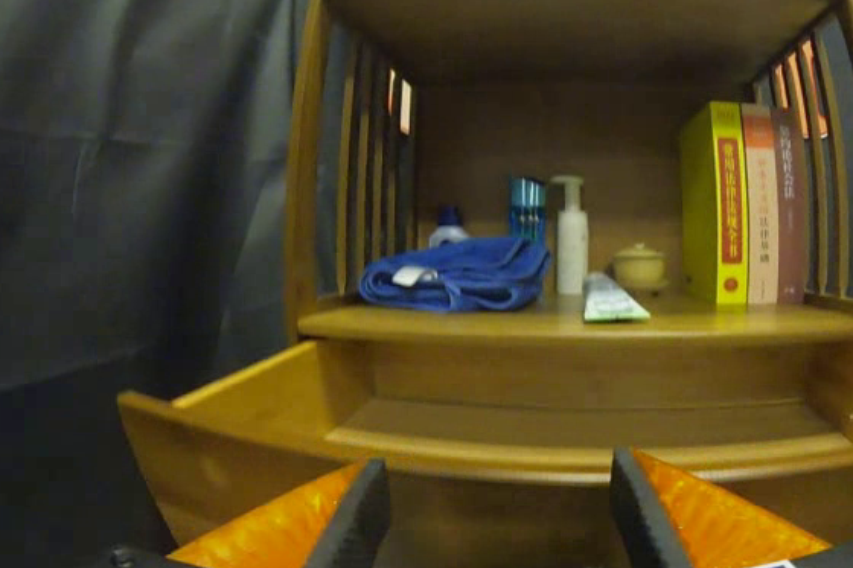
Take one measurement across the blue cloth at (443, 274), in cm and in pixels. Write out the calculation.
Actual size ≈ 20.0 cm
Edge pixels: (361, 277), (544, 272)
Apparent size = √((544 - 361)² + (277 - 272)²) = 183 px
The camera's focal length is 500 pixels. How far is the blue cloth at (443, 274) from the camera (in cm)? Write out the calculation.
Distance from the camera = focal length × actual size / apparent size = 500 × 20.0 / 183 = 54.6 cm
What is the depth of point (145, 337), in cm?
68.6
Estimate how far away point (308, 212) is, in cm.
44.6
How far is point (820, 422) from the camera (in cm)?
41.9
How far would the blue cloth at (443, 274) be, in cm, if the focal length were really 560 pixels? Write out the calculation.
Distance from the camera = focal length × actual size / apparent size = 560 × 20.0 / 183 = 61.2 cm
